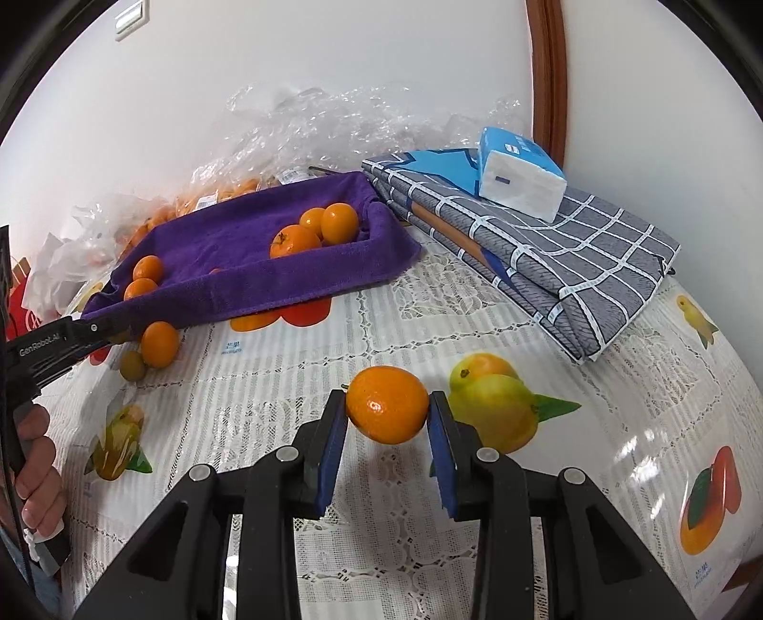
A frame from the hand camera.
Were both items moved onto the same ray from the camera without changing their distances, which would be the occluded one, the small orange seen at (387, 404) or the blue-and-white tissue pack seen at (520, 179)?

The blue-and-white tissue pack.

If a bug swapped left and right in a detector, which object would it wrongly call the right one, the blue-and-white tissue pack seen at (520, 179) or the small orange seen at (387, 404)?

The small orange.

Approaching the small orange seen at (387, 404) to sweep it apart from the blue-and-white tissue pack seen at (520, 179): come at it from the left or right, in camera terms?

Right.

When painting this scene from back to front, would the blue-and-white tissue pack seen at (520, 179) be painted before the small orange seen at (387, 404)?

Yes.

